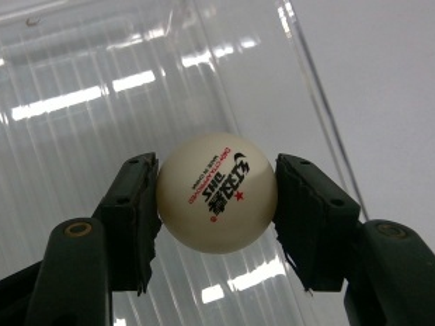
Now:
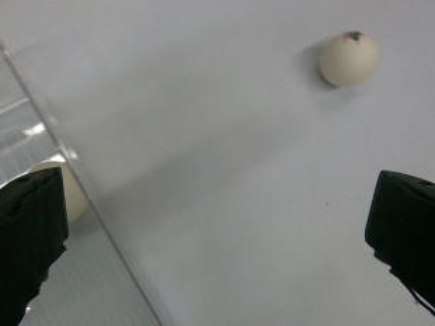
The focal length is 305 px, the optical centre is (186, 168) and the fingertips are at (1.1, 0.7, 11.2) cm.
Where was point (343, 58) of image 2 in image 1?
out of view
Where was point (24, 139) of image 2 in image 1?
[134, 36]
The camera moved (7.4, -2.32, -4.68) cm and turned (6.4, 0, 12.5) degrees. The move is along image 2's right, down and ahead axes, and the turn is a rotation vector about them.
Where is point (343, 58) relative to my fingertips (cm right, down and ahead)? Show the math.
Match in image 1: out of view, so can't triangulate
Estimated depth ≈ 21.5 cm
Right of the camera = (x − centre x) × depth / focal length = (343 − 186) × 21.5 / 305 = 11.1 cm
Down from the camera = (y − centre y) × depth / focal length = (58 − 168) × 21.5 / 305 = -7.8 cm
Offset = (right, down, depth) − fingertips = (11.1, -7.8, 21.5) − (1.1, 0.7, 11.2) = (10.0, -8.5, 10.3) cm
Between the fingers? no
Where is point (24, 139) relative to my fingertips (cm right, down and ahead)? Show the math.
Match in image 1: (134, 36)
Lens distortion: small
With the camera's turn undone = (134, 36) rotated by (-6.4, 0, -12.5) degrees = (113, 88)
Shift in x = 113 − 24 = 89 px
Pixels from centre = 113 − 186 = -73 px
Depth = (focal length × move right − pixels from centre × move ahead) / shift = (305 × 7.4 − (-73) × (-4.68)) / 89 = (2257 − 341.64) / 89 = 1915.36 / 89 = 21.5 cm
Right of the camera = (x − centre x) × depth / focal length = (24 − 186) × 21.5 / 305 = -11.4 cm
Down from the camera = (y − centre y) × depth / focal length = (139 − 168) × 21.5 / 305 = -2.0 cm
Offset = (right, down, depth) − fingertips = (-11.4, -2.0, 21.5) − (1.1, 0.7, 11.2) = (-12.5, -2.7, 10.3) cm
Between the fingers? no
